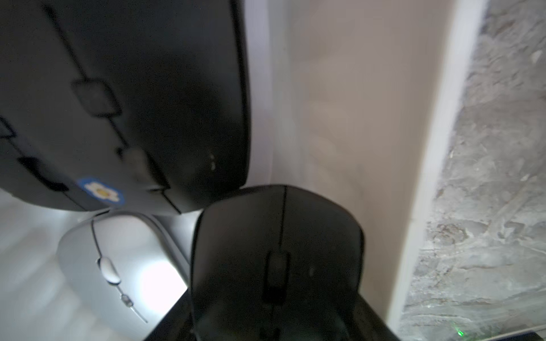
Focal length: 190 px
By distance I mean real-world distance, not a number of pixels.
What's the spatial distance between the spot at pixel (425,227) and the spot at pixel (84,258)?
22.3cm.

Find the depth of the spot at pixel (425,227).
15.0cm.

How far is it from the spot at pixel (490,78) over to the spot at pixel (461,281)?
18.7cm.

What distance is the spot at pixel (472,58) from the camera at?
10.0cm.

